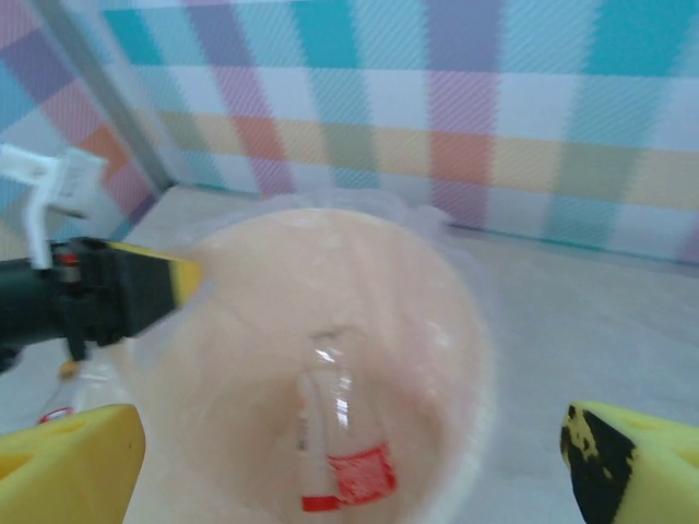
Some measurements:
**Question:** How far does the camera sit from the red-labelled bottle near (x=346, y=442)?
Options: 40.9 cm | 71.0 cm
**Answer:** 40.9 cm

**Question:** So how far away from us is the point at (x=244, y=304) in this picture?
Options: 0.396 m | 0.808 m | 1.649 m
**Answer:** 0.396 m

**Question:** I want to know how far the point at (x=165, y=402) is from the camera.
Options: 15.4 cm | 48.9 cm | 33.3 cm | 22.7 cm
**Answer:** 33.3 cm

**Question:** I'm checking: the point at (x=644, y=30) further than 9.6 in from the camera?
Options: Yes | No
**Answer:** Yes

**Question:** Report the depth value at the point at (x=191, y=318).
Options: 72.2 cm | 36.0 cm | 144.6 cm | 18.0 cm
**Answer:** 36.0 cm

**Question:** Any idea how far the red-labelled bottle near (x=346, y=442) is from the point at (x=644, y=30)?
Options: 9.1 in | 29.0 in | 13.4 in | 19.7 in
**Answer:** 19.7 in

